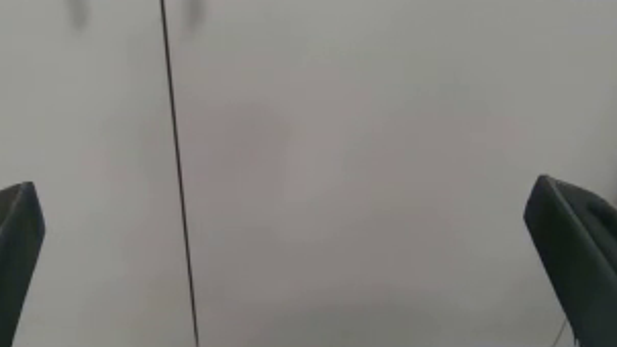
Input: Depth estimate for the cupboard doors seen at x=180, y=82, please. In centimeters, please.
Output: 48.2
Input: From this vantage point, how far off is pixel x=274, y=299? In centimeters, please.
Output: 64.3
Input: Pixel x=352, y=241 or pixel x=327, y=80, farther from camera?
Output: pixel x=352, y=241
